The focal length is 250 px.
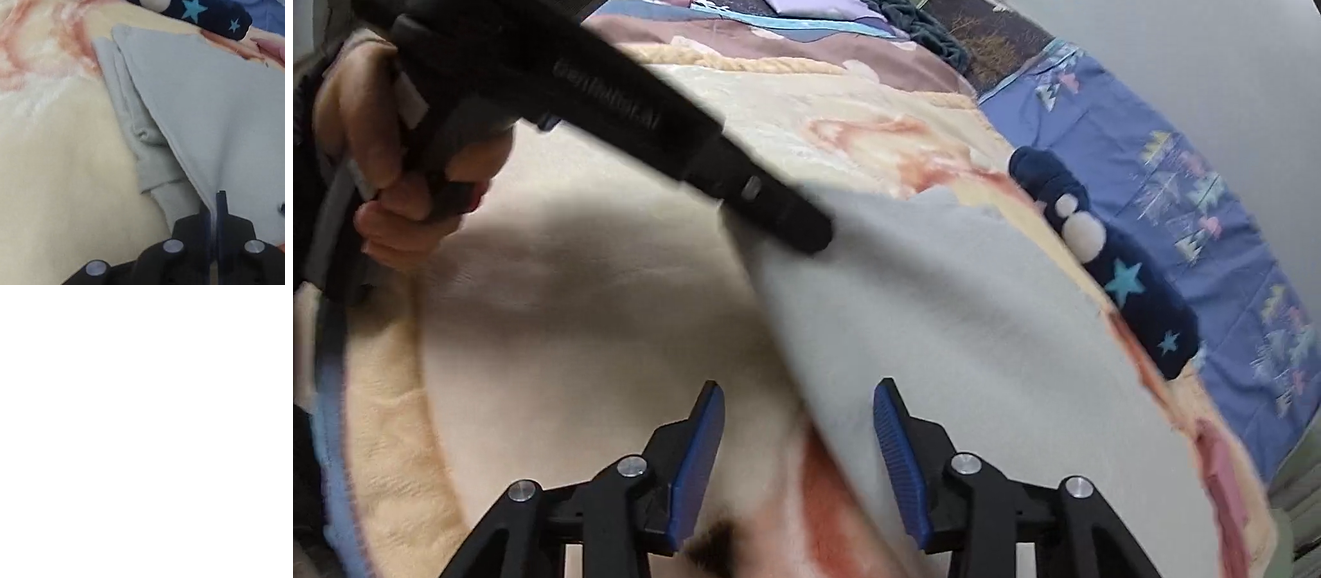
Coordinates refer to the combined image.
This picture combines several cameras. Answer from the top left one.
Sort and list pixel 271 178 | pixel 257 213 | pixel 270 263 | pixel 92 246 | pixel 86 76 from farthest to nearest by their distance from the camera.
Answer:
1. pixel 86 76
2. pixel 271 178
3. pixel 257 213
4. pixel 92 246
5. pixel 270 263

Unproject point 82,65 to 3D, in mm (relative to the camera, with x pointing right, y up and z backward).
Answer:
(-59, 70, -222)

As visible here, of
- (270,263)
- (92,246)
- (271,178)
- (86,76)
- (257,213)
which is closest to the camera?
(270,263)

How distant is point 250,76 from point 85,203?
10.58 inches

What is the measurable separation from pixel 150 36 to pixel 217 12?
238mm

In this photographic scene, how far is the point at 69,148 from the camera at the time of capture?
0.518 feet

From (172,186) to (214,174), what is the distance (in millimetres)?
29

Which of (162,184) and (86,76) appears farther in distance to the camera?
(86,76)

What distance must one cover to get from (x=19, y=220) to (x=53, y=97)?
9.6 centimetres

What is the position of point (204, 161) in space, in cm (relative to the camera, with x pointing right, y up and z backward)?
(4.1, -1.3, -15.9)

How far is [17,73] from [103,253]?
0.15 meters

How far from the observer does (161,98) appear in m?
0.20

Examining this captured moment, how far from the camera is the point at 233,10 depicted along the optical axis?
428 millimetres

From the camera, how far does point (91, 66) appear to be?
0.23 m

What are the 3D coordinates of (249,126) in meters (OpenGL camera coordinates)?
(0.098, 0.015, -0.211)

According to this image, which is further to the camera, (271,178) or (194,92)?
(194,92)

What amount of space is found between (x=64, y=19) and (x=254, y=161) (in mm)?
266

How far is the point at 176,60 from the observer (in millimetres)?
255

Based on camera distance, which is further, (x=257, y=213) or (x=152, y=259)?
(x=257, y=213)

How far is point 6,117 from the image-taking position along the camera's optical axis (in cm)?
15.3

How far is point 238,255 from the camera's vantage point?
77mm

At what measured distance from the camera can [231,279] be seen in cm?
6.8

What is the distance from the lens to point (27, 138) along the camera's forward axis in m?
0.15
